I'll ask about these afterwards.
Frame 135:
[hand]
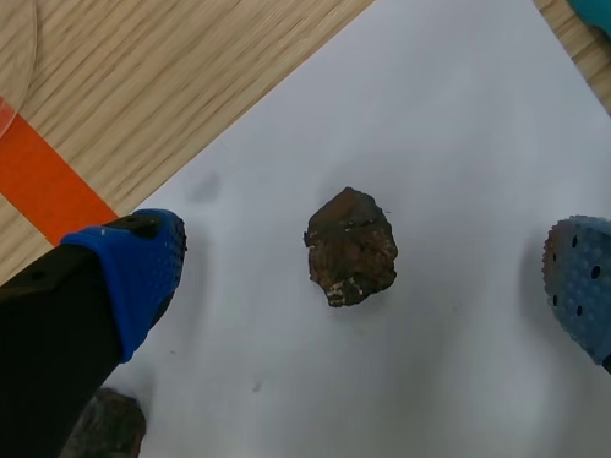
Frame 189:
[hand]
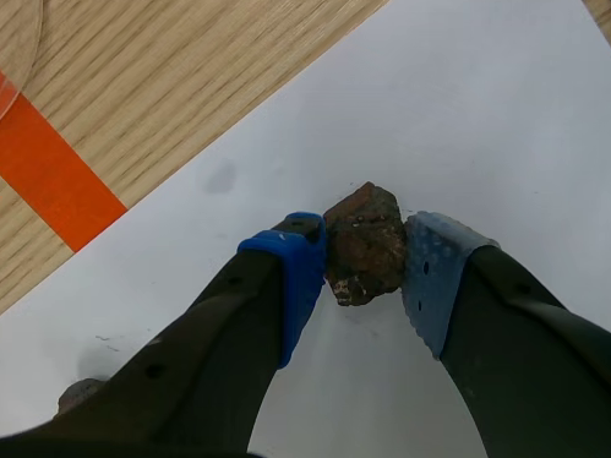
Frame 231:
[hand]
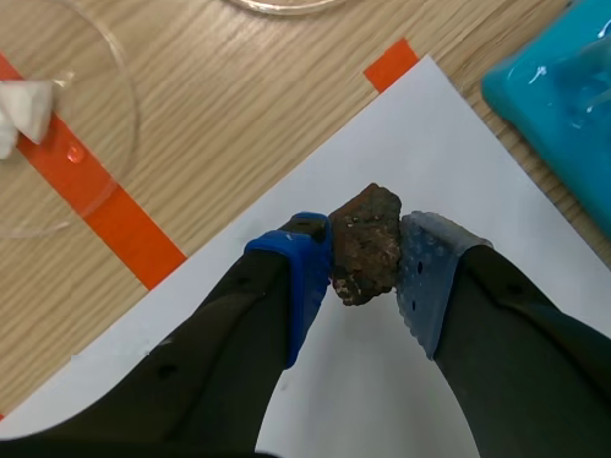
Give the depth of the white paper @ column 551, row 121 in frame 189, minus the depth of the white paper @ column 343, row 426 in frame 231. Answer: -76mm
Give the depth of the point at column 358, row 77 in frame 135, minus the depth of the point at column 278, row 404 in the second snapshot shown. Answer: -21mm
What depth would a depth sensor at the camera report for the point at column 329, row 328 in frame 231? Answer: ~186mm
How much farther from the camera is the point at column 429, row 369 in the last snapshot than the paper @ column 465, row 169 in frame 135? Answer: 62mm
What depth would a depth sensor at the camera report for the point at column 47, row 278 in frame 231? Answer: ~188mm
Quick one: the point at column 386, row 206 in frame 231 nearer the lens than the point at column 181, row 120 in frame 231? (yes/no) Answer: Yes
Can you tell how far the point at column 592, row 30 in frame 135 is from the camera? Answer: ~116mm
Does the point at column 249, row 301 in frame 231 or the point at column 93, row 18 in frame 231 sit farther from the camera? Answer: The point at column 93, row 18 in frame 231
